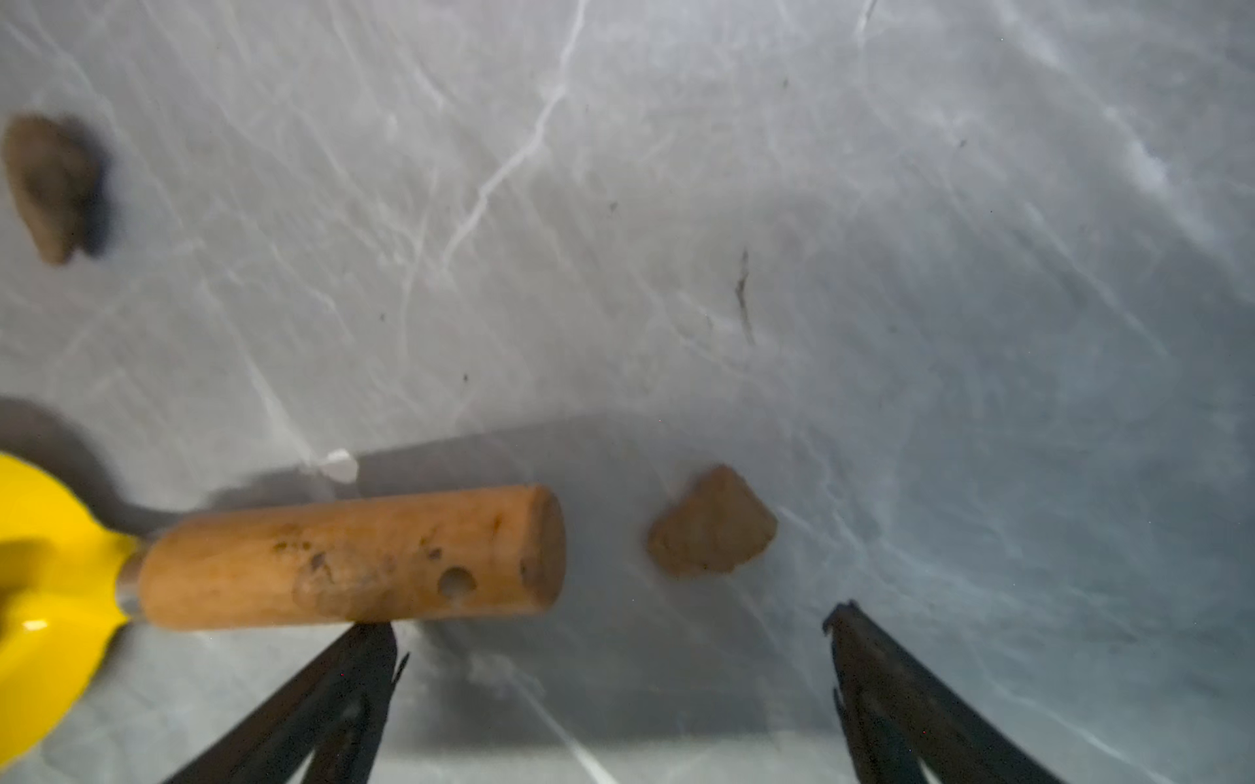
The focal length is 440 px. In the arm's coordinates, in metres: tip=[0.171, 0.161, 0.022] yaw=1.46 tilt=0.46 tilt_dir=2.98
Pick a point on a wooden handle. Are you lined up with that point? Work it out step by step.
Wooden handle: pixel (354, 553)
Going straight down, the gripper lands at: (615, 601)
Gap right in the image ≈ -0.051 m
Gap up in the image ≈ 0.021 m
Image right, in the arm's axes = (cos(yaw), sin(yaw)) = (cos(1.46), sin(1.46)) = (0.111, 0.994)
Image up, in the arm's axes = (-sin(yaw), cos(yaw)) = (-0.994, 0.111)
Move = gap right × image right + gap up × image up = -0.051 × (0.111, 0.994) + 0.021 × (-0.994, 0.111) = (-0.027, -0.048) m
Goal = tip + move = (0.171, 0.161) + (-0.027, -0.048) = (0.144, 0.113) m
Distance to move = √((-0.027)² + (-0.048)²) = 0.055 m
Lined up (within 0.02 m)? 0.055 ≥ 0.02, so no
